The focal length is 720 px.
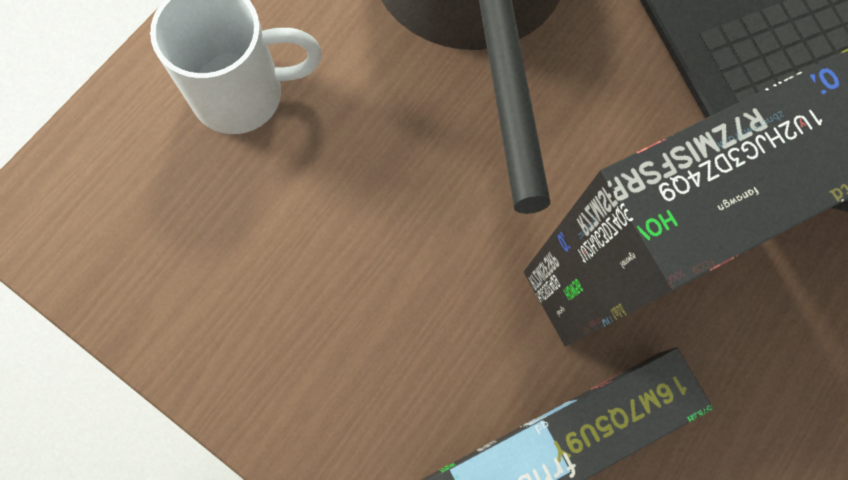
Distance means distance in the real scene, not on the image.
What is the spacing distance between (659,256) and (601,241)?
0.050 metres

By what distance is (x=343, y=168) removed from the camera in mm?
548

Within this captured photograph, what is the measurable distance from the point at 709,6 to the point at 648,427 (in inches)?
13.36

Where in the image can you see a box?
(697, 201)

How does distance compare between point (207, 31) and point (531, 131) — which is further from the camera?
point (207, 31)

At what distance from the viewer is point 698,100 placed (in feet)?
1.855

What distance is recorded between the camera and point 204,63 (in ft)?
1.839

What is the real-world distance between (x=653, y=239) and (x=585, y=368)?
21.9cm

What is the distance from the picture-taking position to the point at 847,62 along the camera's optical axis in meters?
0.342

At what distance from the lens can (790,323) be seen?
528 millimetres

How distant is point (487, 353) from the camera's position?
515 millimetres

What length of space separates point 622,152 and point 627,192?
0.249 meters

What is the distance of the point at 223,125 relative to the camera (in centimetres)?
53.7

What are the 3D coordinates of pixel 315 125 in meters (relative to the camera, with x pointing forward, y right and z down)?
(0.556, -0.084, -0.088)

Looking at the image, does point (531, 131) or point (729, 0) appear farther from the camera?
point (729, 0)

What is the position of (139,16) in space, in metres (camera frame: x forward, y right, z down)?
(1.383, -0.545, -0.428)

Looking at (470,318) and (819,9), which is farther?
(819,9)

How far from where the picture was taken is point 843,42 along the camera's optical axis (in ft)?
1.885
